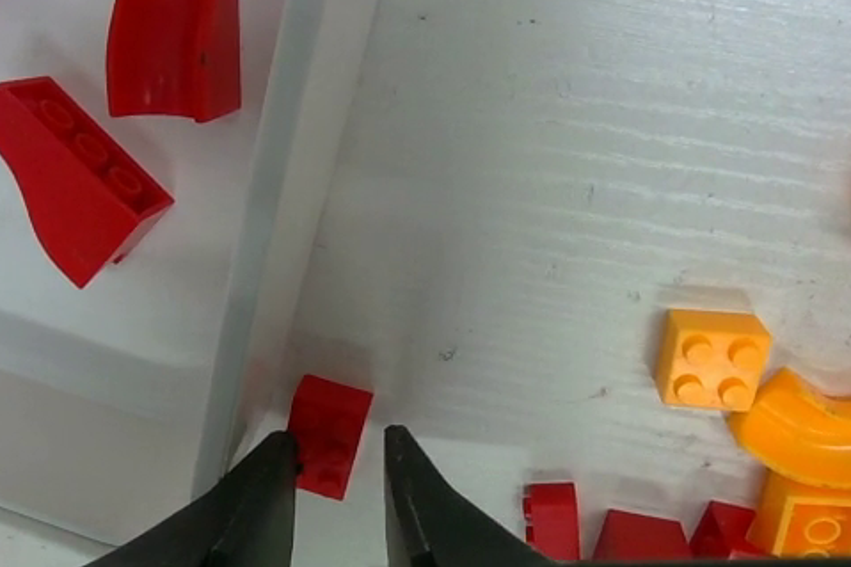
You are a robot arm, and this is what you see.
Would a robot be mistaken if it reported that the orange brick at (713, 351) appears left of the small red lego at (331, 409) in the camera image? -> yes
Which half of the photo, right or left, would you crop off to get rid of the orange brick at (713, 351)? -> right
